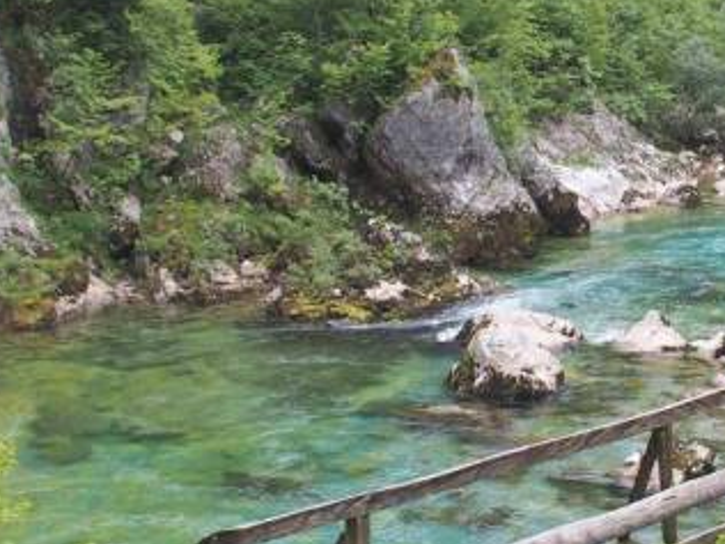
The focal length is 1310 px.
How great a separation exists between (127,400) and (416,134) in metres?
15.2

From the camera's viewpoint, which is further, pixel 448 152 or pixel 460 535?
pixel 448 152

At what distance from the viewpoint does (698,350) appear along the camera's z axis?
68.7ft

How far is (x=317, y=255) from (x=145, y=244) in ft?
11.6

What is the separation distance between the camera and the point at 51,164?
3083cm

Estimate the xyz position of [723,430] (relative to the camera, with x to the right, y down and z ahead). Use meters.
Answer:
(4.66, 2.07, 16.61)

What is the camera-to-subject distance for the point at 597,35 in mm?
49451

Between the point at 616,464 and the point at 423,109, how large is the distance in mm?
19122

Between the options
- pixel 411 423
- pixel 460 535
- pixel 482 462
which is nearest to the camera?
pixel 482 462

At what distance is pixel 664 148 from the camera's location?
1954 inches

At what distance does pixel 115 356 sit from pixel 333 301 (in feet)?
15.7

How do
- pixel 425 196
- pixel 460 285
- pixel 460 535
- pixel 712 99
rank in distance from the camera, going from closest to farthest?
pixel 460 535
pixel 460 285
pixel 425 196
pixel 712 99

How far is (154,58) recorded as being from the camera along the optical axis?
3306 centimetres

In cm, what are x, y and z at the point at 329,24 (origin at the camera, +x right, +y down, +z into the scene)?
(-83, -681, 3709)

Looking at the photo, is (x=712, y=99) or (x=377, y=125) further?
(x=712, y=99)

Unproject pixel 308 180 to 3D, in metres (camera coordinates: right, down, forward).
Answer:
(-1.25, -2.26, 33.41)

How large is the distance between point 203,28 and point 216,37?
0.47 metres

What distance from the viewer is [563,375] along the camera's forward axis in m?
19.6

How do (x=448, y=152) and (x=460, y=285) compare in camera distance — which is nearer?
(x=460, y=285)

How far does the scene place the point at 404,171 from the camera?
32.9 meters

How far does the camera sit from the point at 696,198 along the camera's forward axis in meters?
40.8

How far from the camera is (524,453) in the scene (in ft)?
23.9

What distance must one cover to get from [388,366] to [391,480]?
20.2 ft
